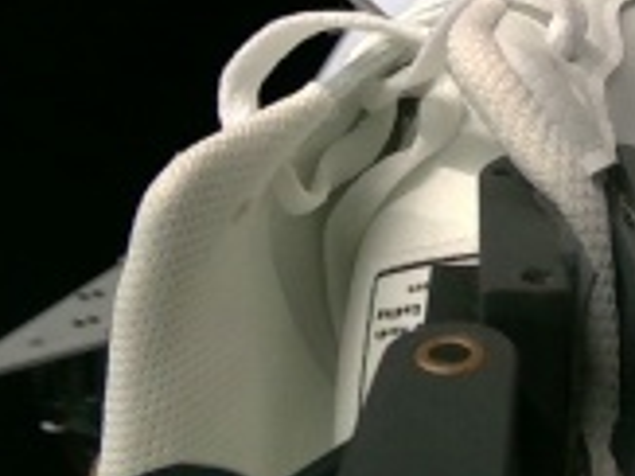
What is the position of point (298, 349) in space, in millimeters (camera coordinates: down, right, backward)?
(19, -2, -153)

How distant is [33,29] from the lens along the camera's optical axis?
125.1 cm

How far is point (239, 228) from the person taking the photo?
140mm

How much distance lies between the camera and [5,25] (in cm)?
123.6

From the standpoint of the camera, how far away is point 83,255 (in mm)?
1340

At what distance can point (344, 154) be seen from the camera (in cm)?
15.7

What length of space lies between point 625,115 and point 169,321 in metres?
0.075

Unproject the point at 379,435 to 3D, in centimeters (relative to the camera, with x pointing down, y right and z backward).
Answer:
(1.4, 0.5, -6.3)

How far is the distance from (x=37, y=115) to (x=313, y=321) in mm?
1199

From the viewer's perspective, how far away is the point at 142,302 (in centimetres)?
12.5

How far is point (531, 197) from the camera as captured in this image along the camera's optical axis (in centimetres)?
9.5

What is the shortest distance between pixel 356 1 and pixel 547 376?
493mm

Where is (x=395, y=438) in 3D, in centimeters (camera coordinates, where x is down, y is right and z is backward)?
(1.4, 0.6, -6.3)

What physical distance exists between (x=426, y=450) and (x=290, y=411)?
3.53 inches

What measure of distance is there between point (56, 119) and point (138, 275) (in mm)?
1223

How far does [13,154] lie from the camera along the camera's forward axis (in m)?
1.280

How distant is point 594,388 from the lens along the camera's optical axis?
8.5 cm
